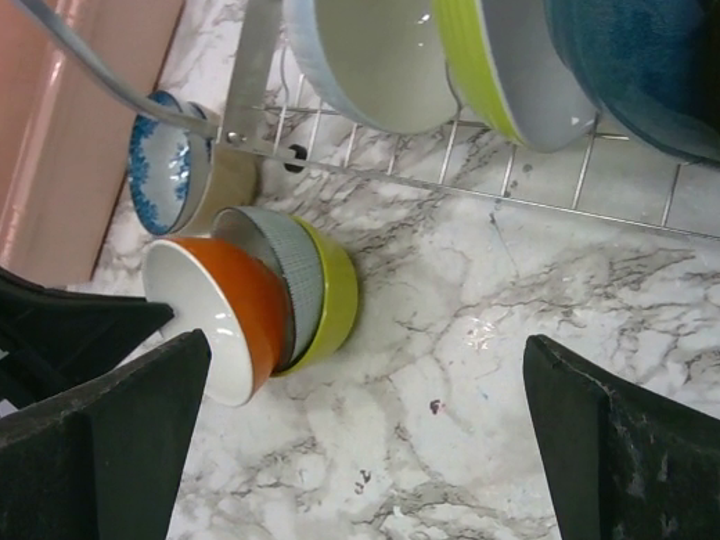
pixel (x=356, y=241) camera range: 40.1 cm
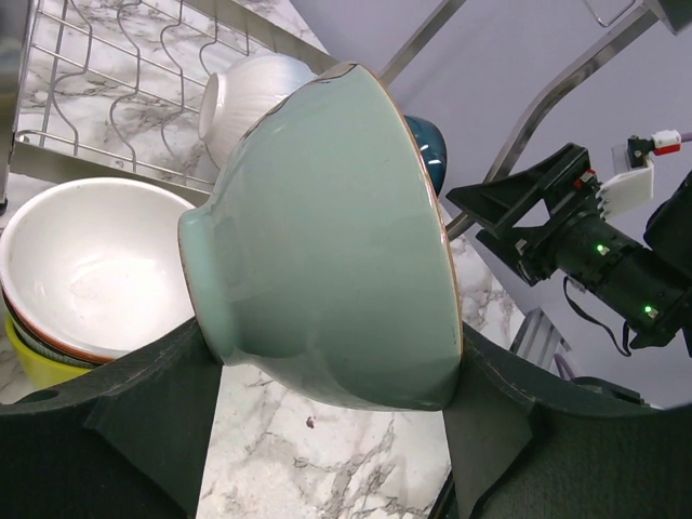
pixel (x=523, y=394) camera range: 7.6 cm
